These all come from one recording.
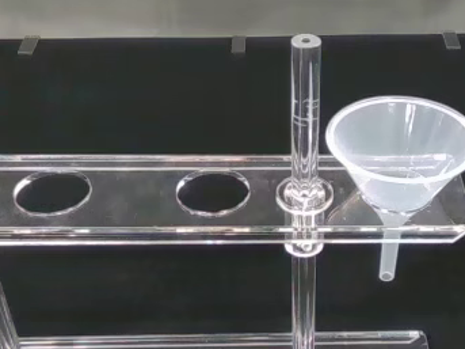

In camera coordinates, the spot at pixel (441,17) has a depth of 121.7 centimeters.
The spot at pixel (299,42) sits 44.6 centimeters from the camera.
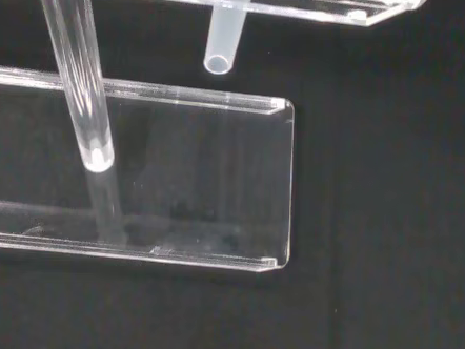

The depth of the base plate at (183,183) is 32.9 centimeters.
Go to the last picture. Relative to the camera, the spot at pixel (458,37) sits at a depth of 39.1 centimeters.
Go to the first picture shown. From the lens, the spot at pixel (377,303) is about 68.0 centimeters away.
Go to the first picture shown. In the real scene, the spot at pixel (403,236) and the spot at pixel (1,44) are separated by 72.1 centimeters, point to point.
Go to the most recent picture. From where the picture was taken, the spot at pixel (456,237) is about 33.6 centimeters away.
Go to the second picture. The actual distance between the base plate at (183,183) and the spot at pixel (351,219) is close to 8.9 centimeters.
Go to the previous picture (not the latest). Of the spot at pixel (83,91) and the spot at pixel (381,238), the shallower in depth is the spot at pixel (381,238).
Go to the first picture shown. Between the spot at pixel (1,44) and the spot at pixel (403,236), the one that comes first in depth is the spot at pixel (403,236).
